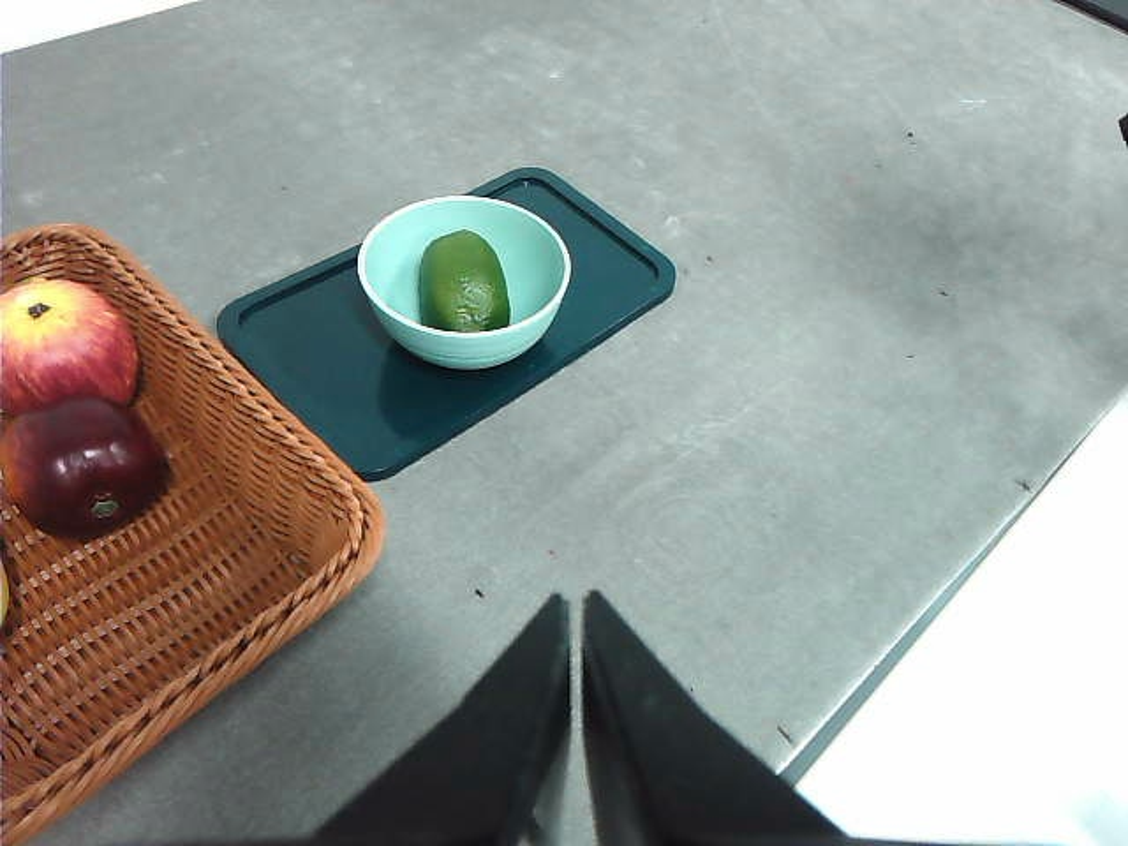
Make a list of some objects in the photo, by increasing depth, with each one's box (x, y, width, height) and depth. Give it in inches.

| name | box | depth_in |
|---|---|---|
| dark red apple | [0, 397, 167, 141] | 14.1 |
| brown wicker basket | [0, 226, 384, 618] | 14.4 |
| dark red apple | [0, 277, 139, 139] | 15.1 |
| green avocado | [419, 229, 92, 102] | 18.1 |
| light green bowl | [358, 196, 213, 174] | 19.2 |
| dark green tray | [217, 167, 458, 312] | 19.3 |

